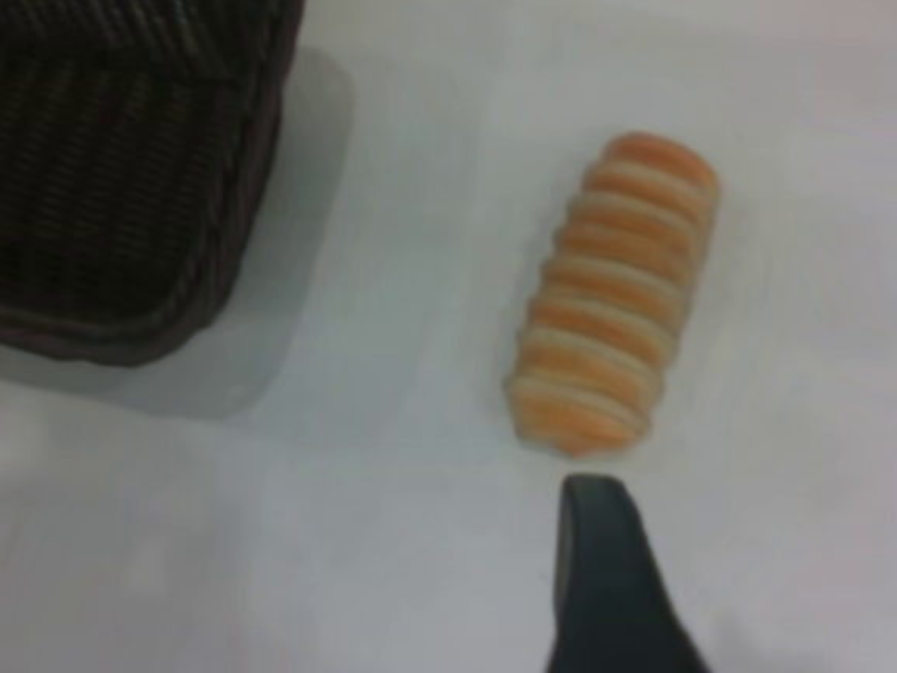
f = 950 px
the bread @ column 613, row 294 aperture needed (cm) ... 6.3
